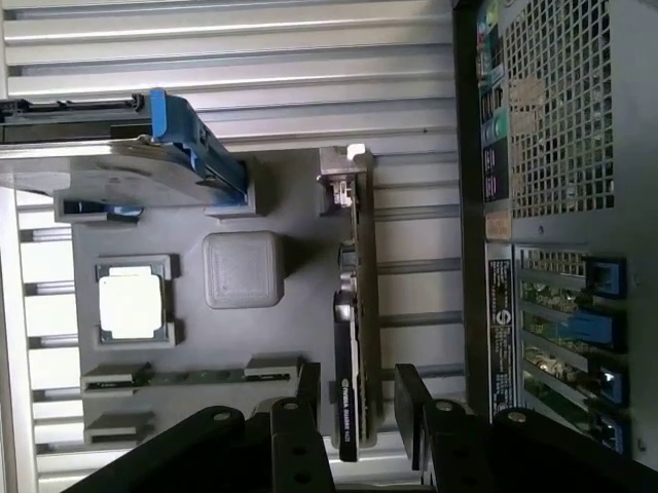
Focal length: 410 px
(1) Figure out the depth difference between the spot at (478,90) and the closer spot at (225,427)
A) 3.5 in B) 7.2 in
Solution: B
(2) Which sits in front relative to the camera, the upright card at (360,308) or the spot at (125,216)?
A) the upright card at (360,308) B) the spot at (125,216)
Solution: A
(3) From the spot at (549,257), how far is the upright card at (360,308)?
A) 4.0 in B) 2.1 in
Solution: A
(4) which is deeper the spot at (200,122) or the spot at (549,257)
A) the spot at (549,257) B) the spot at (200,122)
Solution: A
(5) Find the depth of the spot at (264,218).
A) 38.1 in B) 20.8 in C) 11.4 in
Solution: C
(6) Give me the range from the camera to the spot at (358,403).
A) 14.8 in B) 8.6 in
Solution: B
